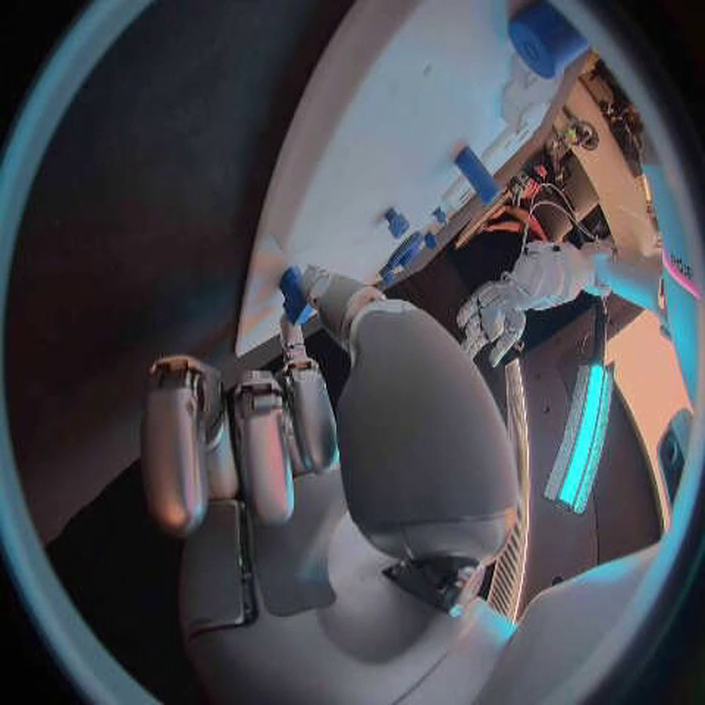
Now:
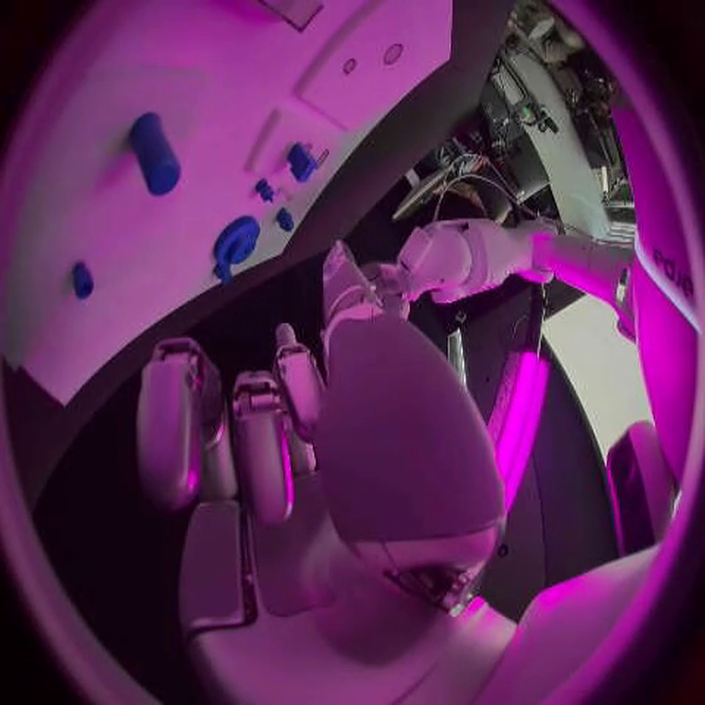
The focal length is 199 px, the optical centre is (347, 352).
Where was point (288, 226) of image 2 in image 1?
[432, 246]
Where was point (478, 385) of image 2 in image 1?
[537, 415]
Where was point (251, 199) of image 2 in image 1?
[427, 219]
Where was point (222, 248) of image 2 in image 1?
[402, 254]
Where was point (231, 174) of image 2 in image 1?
[437, 198]
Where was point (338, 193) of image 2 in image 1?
[451, 223]
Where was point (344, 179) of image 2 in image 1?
[459, 213]
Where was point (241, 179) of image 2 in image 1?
[435, 204]
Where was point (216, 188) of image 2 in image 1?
[427, 205]
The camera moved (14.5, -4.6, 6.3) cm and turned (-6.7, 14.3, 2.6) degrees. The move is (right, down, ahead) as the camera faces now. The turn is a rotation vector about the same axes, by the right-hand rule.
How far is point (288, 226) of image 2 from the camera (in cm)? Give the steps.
Match in image 1: (432, 246)
Lens distortion: too large to triangulate
Estimated depth ~ 24.9 cm
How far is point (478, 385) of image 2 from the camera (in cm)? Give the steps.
Match in image 1: (537, 415)
Lens distortion: too large to triangulate
Estimated depth ~ 194.0 cm
